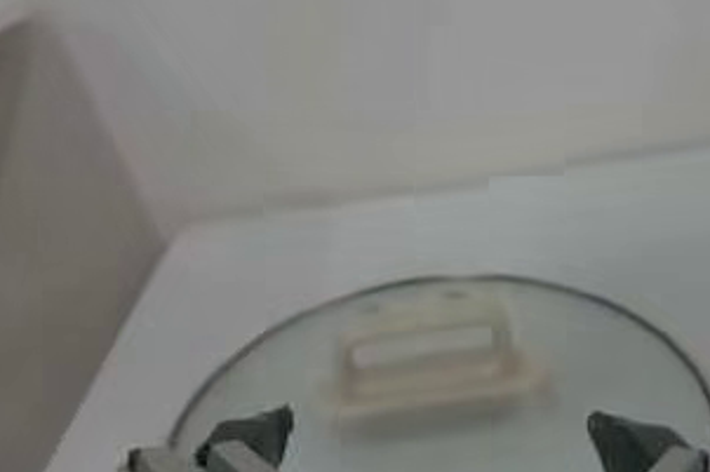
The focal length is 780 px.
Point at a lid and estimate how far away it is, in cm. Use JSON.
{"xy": [443, 376], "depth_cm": 38.0}
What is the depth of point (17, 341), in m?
0.724
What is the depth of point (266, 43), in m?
0.609
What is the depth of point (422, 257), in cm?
55.7
